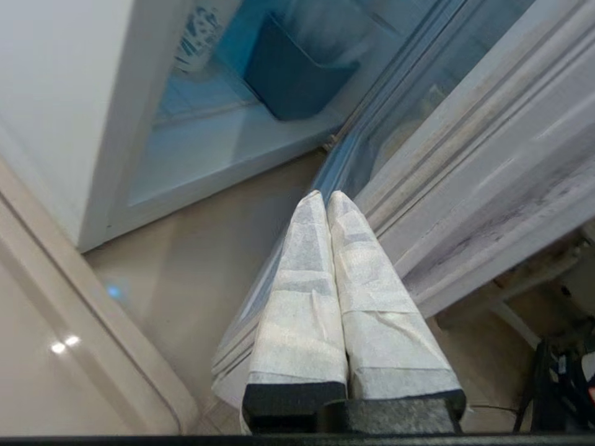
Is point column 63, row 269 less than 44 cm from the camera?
yes

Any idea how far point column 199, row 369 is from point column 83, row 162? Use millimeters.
166 mm

